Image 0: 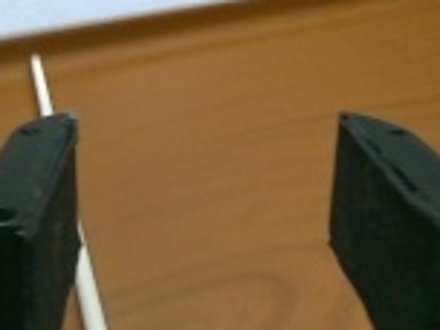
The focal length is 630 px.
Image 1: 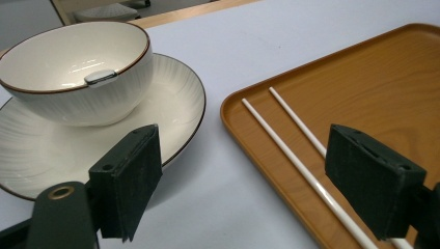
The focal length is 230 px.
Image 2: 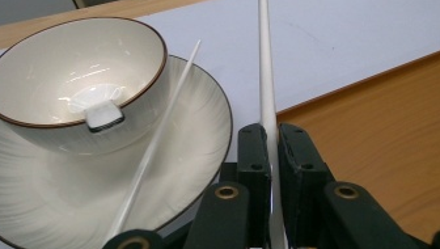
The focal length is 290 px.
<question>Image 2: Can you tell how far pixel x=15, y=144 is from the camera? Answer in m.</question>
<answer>Estimated at 0.225 meters.</answer>
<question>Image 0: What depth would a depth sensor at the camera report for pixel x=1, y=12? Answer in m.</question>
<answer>Roughly 0.255 meters from the viewpoint.</answer>
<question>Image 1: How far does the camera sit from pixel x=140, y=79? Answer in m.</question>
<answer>0.178 meters.</answer>
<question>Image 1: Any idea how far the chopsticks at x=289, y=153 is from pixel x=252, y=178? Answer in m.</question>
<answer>Roughly 0.039 meters in a straight line.</answer>
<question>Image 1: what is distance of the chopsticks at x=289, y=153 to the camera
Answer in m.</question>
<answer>Around 0.193 meters.</answer>
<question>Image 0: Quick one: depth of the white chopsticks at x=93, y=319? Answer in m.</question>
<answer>Close to 0.180 meters.</answer>
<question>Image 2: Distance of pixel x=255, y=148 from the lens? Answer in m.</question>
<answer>Close to 0.089 meters.</answer>
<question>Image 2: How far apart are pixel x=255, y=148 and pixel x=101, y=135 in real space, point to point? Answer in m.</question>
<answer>Around 0.117 meters, point to point.</answer>
